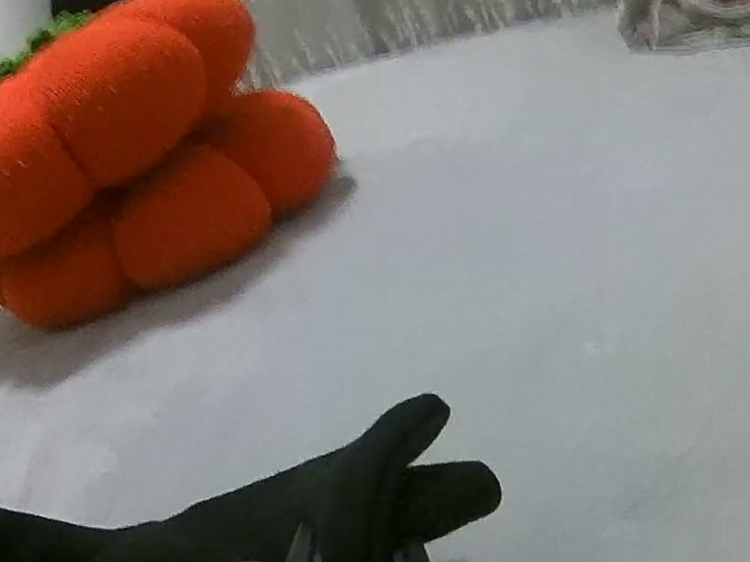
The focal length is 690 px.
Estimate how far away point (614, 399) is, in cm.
26.7
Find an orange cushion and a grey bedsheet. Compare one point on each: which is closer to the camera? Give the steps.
Orange cushion: at (195, 213), depth ≈ 52.3 cm
Grey bedsheet: at (747, 342), depth ≈ 26.4 cm
Compare the depths: 26.4 < 52.3
Answer: grey bedsheet
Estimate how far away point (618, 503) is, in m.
0.222
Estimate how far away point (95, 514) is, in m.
0.320
